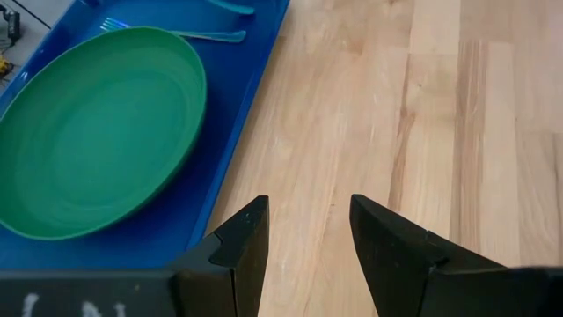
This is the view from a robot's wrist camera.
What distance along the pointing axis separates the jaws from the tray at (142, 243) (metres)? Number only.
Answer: 0.129
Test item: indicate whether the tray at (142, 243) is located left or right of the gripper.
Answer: left
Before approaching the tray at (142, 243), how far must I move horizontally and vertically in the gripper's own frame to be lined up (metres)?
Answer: left by 0.145 and down by 0.109
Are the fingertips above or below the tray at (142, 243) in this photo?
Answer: above
